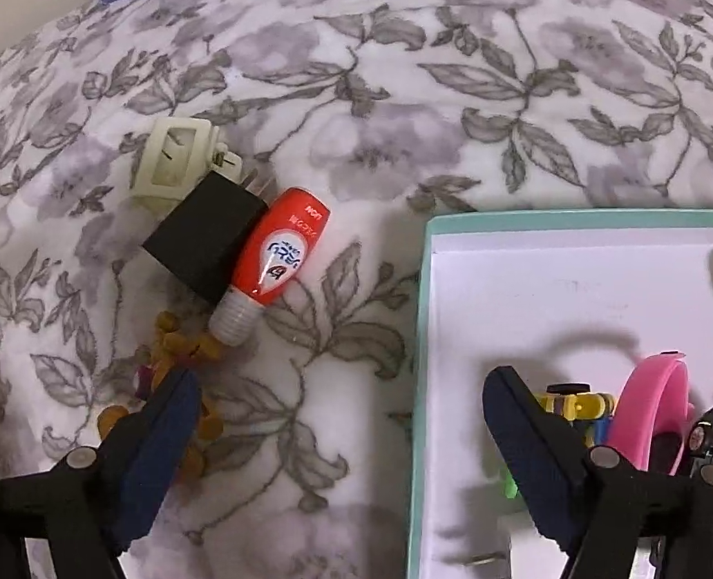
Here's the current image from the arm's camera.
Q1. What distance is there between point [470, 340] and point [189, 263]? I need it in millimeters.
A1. Approximately 121 mm.

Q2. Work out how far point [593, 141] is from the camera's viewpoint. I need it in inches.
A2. 7.5 in or so.

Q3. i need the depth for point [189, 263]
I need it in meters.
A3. About 0.169 m.

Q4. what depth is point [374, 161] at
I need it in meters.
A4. 0.202 m.

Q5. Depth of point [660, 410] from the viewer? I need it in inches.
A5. Point [660, 410] sits about 5.5 in away.

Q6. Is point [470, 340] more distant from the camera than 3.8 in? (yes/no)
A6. Yes.

